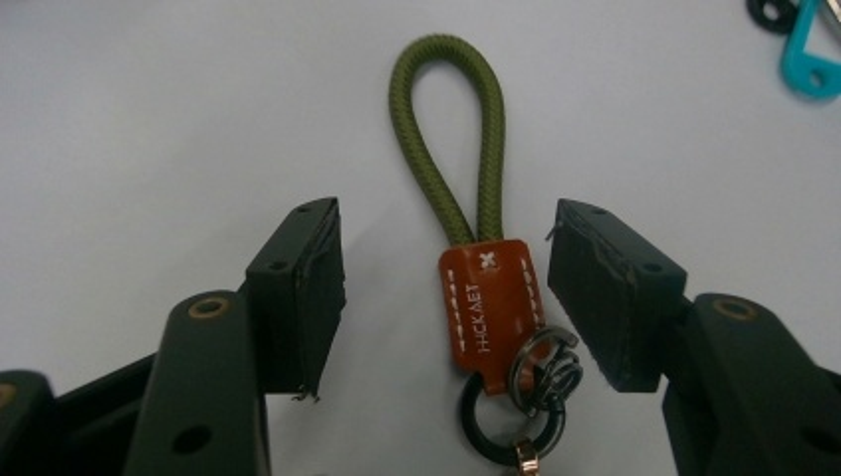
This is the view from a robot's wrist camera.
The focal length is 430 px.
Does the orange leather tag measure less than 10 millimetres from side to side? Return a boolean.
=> false
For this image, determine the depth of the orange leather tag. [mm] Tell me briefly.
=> That's 112 millimetres.
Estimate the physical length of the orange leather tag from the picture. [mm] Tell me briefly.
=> About 39 millimetres.
